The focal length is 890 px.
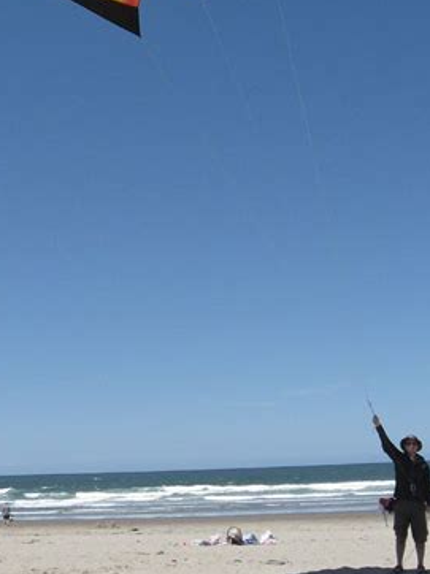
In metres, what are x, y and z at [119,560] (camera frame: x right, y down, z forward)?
(-1.42, 4.05, 13.38)

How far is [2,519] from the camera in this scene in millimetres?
31705

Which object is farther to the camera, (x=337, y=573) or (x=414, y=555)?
(x=414, y=555)

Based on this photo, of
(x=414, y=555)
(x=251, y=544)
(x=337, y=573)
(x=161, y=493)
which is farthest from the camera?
(x=161, y=493)

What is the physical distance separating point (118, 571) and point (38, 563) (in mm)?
2162

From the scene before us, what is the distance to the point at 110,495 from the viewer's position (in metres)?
52.1

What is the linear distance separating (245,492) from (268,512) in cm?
2114

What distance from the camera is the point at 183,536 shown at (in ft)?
67.3

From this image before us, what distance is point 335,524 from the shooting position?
2556 centimetres

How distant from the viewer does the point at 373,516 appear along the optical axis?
1120 inches

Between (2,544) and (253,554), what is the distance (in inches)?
264

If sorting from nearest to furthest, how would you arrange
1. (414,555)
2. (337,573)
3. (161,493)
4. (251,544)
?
(337,573)
(414,555)
(251,544)
(161,493)

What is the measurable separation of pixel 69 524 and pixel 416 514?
2163 cm

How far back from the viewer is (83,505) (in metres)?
42.5

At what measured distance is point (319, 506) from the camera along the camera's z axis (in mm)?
37020

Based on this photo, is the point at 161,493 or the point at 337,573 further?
the point at 161,493

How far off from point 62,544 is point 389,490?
3715 centimetres

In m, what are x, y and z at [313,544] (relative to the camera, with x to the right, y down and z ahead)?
(1.72, 4.52, 15.96)

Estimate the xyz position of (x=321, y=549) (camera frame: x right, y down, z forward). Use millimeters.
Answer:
(1706, 4226, 14675)

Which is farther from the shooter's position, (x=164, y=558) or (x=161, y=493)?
(x=161, y=493)

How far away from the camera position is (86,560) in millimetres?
13529

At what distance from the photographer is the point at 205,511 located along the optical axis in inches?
1396

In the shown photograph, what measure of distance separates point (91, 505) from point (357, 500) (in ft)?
40.8
